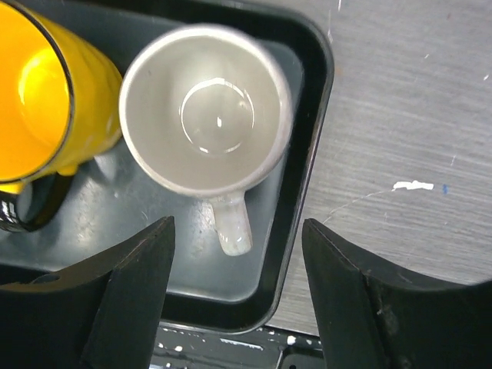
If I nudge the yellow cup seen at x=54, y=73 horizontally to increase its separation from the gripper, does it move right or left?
left
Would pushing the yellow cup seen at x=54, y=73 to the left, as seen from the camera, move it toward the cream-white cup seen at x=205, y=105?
no
